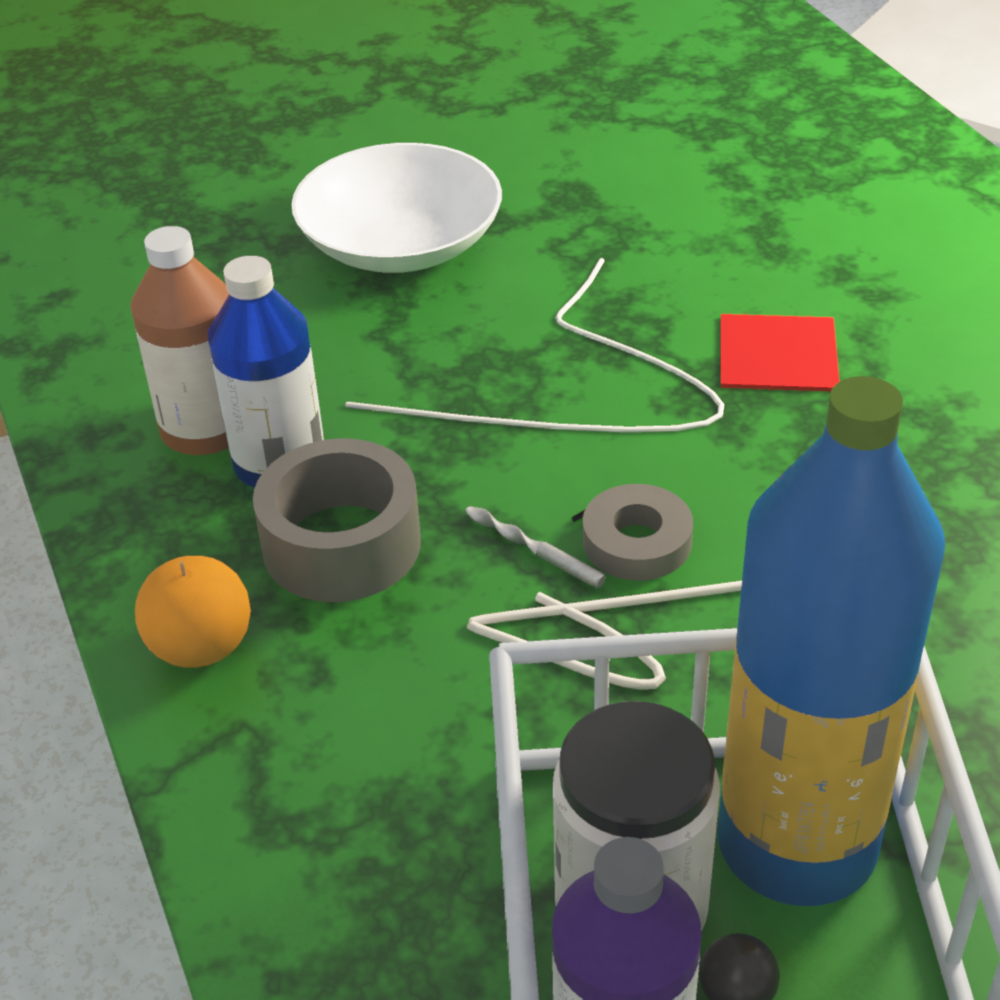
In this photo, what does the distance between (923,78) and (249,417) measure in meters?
1.240

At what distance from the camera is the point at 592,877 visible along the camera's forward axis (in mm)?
719

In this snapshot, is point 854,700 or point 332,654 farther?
point 332,654

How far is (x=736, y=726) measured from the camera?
0.803 metres

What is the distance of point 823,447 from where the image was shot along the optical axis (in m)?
0.690

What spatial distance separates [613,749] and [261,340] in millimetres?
397

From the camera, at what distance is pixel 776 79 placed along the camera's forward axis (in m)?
1.506

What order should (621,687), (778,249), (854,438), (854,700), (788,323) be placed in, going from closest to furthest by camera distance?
(854,438) → (854,700) → (621,687) → (788,323) → (778,249)

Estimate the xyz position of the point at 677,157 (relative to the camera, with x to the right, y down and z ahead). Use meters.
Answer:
(0.155, -0.300, 1.411)

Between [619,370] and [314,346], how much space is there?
23.3 centimetres

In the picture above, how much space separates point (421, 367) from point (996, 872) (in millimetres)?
607

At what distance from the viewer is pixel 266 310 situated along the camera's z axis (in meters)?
1.030

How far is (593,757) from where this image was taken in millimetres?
773

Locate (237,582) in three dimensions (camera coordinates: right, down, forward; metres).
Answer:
(-0.159, 0.050, 0.977)

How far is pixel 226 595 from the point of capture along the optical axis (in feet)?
3.156

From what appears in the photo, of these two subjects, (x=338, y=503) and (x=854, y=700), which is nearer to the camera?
(x=854, y=700)

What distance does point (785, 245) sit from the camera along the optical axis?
1.306 m
